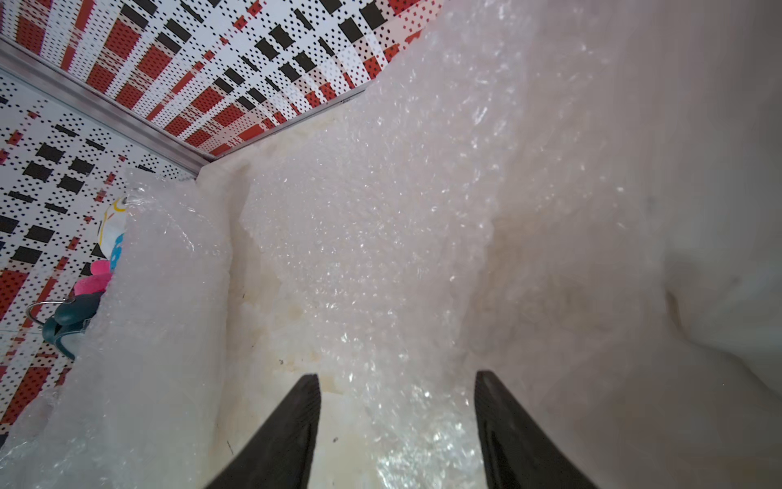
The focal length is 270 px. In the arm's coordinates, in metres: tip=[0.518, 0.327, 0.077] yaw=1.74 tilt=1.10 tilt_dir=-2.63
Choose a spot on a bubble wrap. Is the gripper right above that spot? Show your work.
Bubble wrap: pixel (126, 433)
Spot straight below the gripper: (459, 402)
Offset right in the picture ≈ -0.208 m
Offset up in the picture ≈ -0.017 m
Picture right, in the arm's axes = (cos(yaw), sin(yaw)) = (cos(1.74), sin(1.74)) = (-0.168, 0.986)
Picture up, in the arm's axes = (-sin(yaw), cos(yaw)) = (-0.986, -0.168)
Move = offset right × picture right + offset up × picture up = -0.208 × (-0.168, 0.986) + (-0.017) × (-0.986, -0.168) = (0.052, -0.202) m
Goal = tip + move = (0.518, 0.327) + (0.052, -0.202) = (0.570, 0.125) m
Length of the move = √(0.052² + (-0.202)²) = 0.209 m
Lined up (within 0.02 m)? 0.209 ≥ 0.02, so no
